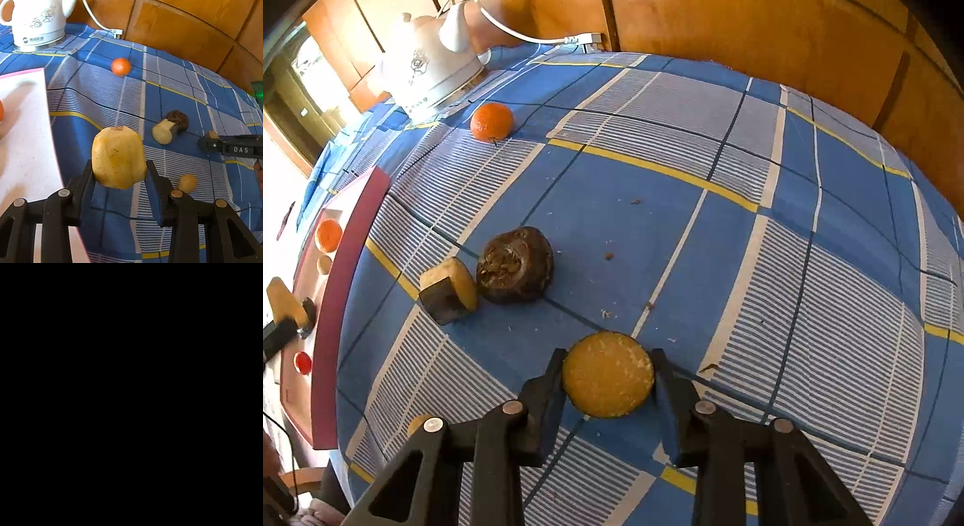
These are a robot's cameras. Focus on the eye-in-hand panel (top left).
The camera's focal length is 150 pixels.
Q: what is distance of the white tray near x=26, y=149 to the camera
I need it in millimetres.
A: 163 millimetres
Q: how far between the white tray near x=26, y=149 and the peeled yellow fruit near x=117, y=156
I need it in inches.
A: 5.2 inches
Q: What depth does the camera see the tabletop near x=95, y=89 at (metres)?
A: 0.260 metres
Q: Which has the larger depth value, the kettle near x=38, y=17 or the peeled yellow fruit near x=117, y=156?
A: the kettle
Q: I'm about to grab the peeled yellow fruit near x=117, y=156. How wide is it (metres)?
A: 0.037 metres
